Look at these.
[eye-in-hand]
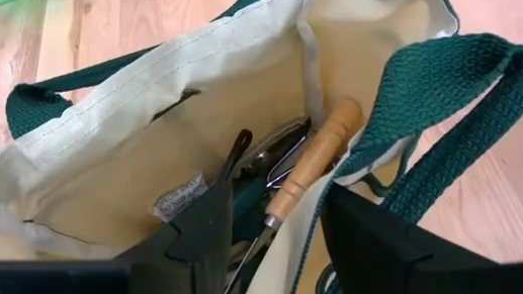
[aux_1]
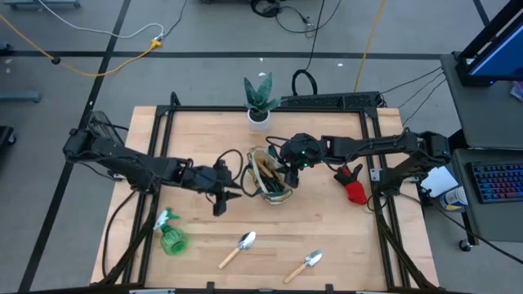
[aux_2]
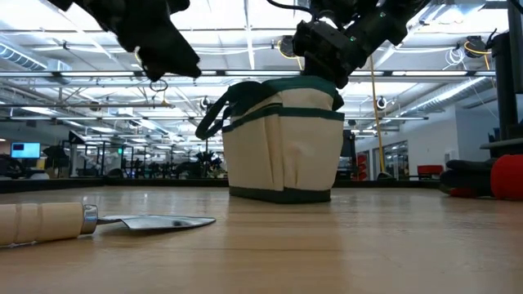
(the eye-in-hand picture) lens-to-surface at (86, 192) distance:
143 mm
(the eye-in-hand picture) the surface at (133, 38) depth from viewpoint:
331 mm
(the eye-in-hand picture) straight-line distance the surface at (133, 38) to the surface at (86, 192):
237 mm
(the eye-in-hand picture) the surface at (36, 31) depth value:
355 mm
